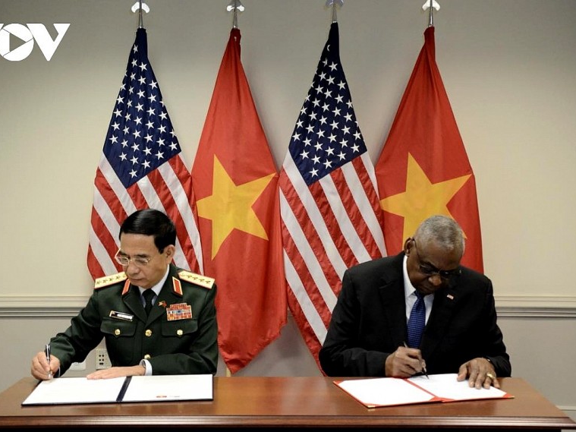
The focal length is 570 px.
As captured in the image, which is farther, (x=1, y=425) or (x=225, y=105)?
(x=225, y=105)

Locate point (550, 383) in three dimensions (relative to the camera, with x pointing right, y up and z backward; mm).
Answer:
(1584, -1008, -3503)

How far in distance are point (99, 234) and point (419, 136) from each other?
1.92m

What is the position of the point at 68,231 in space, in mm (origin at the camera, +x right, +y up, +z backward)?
(-1328, -92, -3429)

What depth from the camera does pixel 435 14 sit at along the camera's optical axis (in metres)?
3.49

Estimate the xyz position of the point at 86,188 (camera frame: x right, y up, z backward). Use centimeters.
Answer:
(-122, 17, -343)

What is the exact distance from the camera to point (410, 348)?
6.86 ft

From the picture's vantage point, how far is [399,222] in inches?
130

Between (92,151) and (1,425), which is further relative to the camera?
(92,151)

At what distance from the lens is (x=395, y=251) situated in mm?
3316

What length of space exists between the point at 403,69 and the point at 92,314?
2.31 m

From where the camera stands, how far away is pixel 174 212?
3.27 m

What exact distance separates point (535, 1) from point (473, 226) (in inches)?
56.1

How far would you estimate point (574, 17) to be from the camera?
3.45m

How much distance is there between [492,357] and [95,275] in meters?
2.18

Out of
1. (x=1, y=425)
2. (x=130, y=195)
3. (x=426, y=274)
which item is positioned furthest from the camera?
(x=130, y=195)

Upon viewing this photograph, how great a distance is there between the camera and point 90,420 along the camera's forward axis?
1534 mm

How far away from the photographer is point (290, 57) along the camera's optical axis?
3.46 meters

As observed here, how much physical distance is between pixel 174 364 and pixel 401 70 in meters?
2.29

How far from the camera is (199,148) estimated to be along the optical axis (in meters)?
3.34

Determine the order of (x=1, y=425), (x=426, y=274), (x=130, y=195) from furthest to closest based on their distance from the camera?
(x=130, y=195), (x=426, y=274), (x=1, y=425)

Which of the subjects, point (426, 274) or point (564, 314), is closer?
point (426, 274)

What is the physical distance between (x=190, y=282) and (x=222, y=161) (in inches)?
47.1
